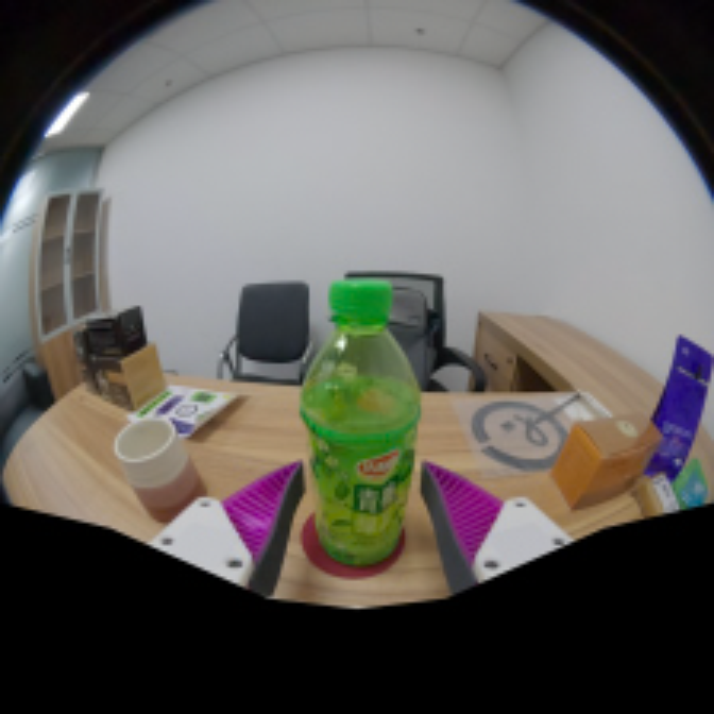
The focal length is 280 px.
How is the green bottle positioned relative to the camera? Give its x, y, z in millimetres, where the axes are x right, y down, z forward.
(1, 33, 119)
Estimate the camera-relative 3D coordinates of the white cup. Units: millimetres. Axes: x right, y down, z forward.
(-168, 92, 167)
